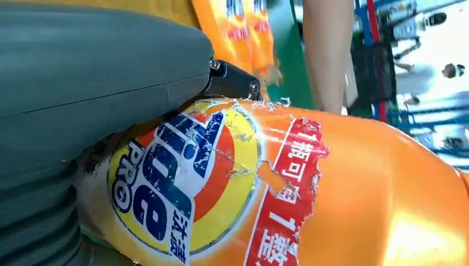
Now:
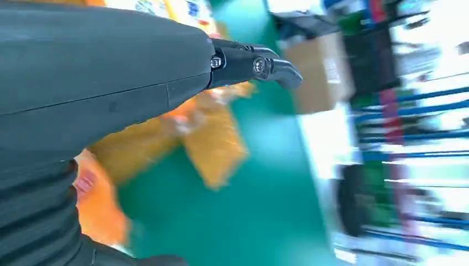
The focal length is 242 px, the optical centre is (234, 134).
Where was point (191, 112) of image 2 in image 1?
hidden
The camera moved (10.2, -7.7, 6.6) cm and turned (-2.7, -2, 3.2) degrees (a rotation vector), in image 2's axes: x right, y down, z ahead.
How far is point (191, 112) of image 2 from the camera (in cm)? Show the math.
Match in image 1: hidden, so can't triangulate
Depth by eye ≈ 41.5 cm
